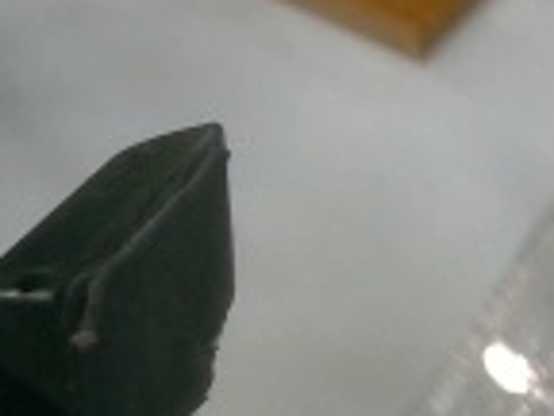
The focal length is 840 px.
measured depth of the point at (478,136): 28 cm
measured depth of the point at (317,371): 24 cm
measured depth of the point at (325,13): 32 cm
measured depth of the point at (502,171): 27 cm
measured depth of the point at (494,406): 15 cm
